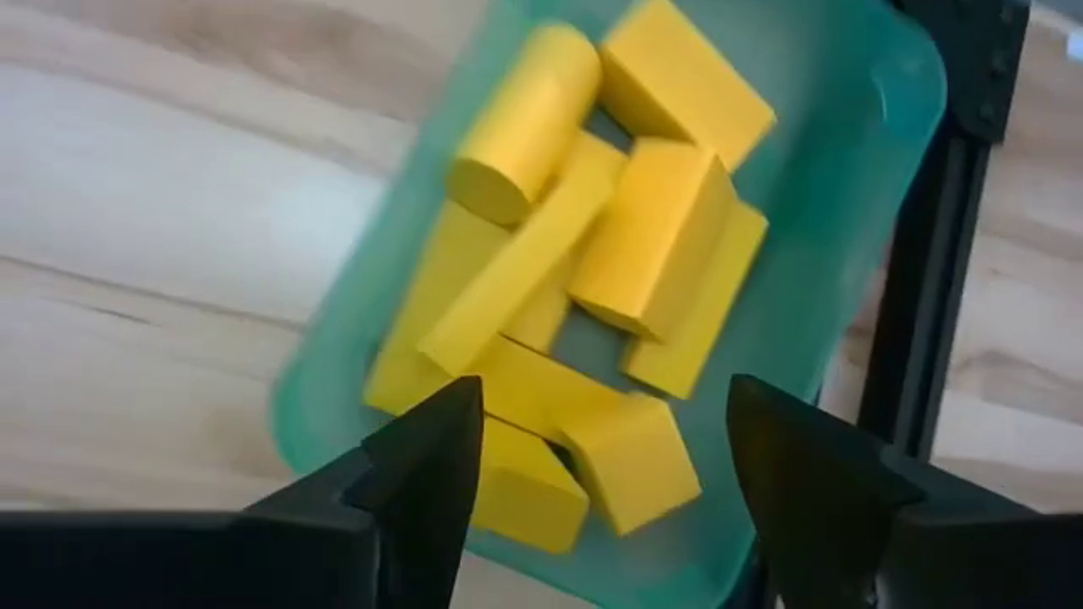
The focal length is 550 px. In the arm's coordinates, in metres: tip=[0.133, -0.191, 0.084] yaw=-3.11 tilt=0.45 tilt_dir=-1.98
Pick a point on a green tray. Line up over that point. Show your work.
Green tray: at (836, 58)
Spot straight below the gripper: (535, 371)
Offset right in the picture ≈ 0.103 m
Offset up in the picture ≈ 0.109 m
Picture right, in the arm's axes = (cos(yaw), sin(yaw)) = (cos(-3.11), sin(-3.11)) = (-1.000, -0.032)
Picture up, in the arm's axes = (-sin(yaw), cos(yaw)) = (0.032, -1.000)
Move = offset right * picture right + offset up * picture up = 0.103 * (-1.000, -0.032) + 0.109 * (0.032, -1.000) = (-0.100, -0.112) m
Goal = tip + move = (0.133, -0.191) + (-0.100, -0.112) = (0.033, -0.303) m
Length of the move = sqrt((-0.100)^2 + (-0.112)^2) = 0.150 m
Lined up before moving (within 0.02 m)? 0.150 >= 0.02, so no
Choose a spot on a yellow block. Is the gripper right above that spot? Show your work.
Yellow block: at (698, 104)
Spot straight below the gripper: (535, 371)
Offset right in the picture ≈ 0.052 m
Offset up in the picture ≈ 0.088 m
Picture right, in the arm's axes = (cos(yaw), sin(yaw)) = (cos(-3.11), sin(-3.11)) = (-1.000, -0.032)
Picture up, in the arm's axes = (-sin(yaw), cos(yaw)) = (0.032, -1.000)
Move = offset right * picture right + offset up * picture up = 0.052 * (-1.000, -0.032) + 0.088 * (0.032, -1.000) = (-0.049, -0.090) m
Goal = tip + move = (0.133, -0.191) + (-0.049, -0.090) = (0.084, -0.281) m
Length of the move = sqrt((-0.049)^2 + (-0.090)^2) = 0.102 m
Lined up (within 0.02 m)? 0.102 >= 0.02, so no
